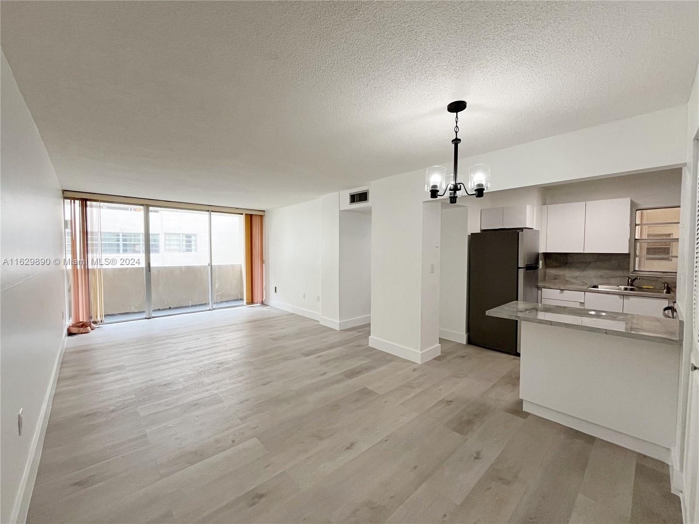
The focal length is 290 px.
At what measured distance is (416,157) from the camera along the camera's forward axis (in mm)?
3193

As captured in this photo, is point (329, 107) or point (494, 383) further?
point (494, 383)

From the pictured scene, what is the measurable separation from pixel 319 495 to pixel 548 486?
55.7 inches

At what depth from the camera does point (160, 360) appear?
3836mm

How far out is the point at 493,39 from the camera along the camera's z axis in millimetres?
1391

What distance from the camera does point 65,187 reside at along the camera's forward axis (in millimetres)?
4719

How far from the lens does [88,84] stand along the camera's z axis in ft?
5.88

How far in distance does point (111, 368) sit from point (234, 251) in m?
4.28

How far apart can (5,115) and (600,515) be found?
154 inches

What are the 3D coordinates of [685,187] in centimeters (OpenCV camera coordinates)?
(238, -52, 203)

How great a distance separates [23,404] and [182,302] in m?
5.47

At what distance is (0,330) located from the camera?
136 centimetres

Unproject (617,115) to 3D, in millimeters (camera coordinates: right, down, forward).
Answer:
(2021, -1104, 2160)

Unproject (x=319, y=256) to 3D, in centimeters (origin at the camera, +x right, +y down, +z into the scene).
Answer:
(-63, -11, 599)

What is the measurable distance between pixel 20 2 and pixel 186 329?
5.06m

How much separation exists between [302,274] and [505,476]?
5.17 metres

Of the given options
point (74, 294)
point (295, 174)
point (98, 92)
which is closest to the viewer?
point (98, 92)

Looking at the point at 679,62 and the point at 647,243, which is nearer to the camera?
the point at 679,62

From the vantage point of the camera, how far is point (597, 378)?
7.36 feet

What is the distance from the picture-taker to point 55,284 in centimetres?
360

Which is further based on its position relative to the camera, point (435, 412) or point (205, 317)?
point (205, 317)

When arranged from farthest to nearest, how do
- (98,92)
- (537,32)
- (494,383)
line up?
(494,383), (98,92), (537,32)

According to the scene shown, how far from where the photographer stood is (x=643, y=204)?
4.32 metres
